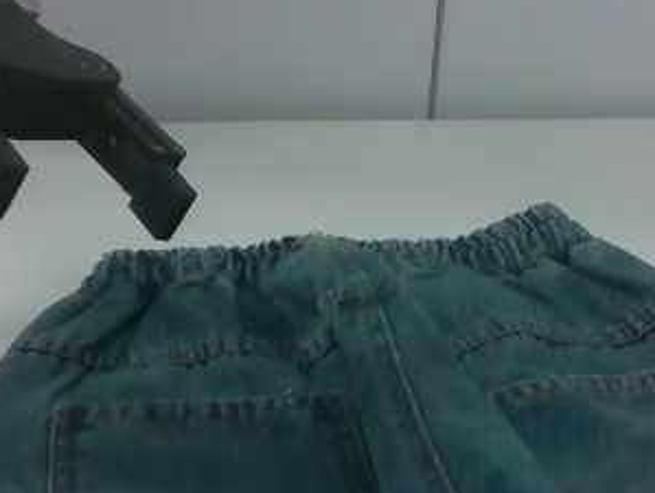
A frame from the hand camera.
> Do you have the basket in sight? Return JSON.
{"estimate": false}
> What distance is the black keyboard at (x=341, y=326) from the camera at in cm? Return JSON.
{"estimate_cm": null}
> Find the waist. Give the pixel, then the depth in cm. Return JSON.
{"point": [353, 255], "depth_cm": 58.5}
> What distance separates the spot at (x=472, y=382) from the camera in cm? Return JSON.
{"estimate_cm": 50.0}
